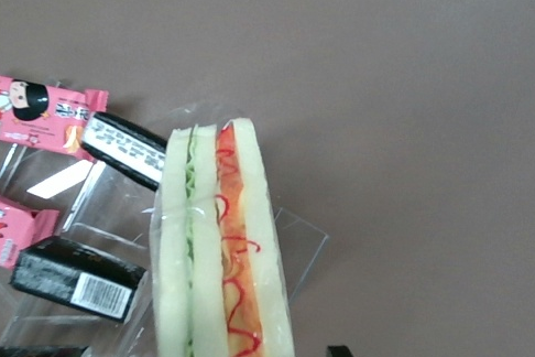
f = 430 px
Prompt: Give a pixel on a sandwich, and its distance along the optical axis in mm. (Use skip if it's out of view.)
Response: (222, 272), 178 mm

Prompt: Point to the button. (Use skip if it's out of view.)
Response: skip

